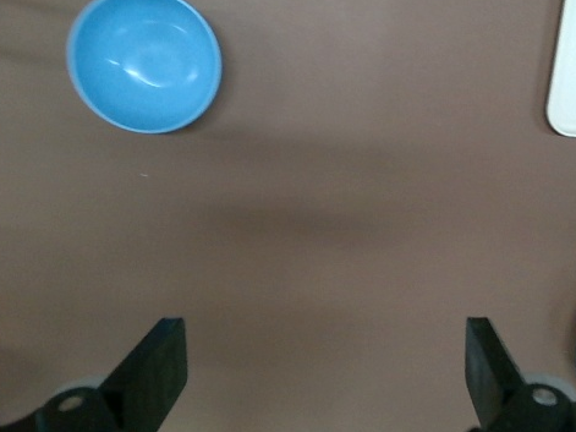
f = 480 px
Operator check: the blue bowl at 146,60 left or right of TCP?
left
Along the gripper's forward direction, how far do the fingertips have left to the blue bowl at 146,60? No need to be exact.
32 cm
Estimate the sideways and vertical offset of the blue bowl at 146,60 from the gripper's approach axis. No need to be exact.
left: 20 cm, then up: 12 cm
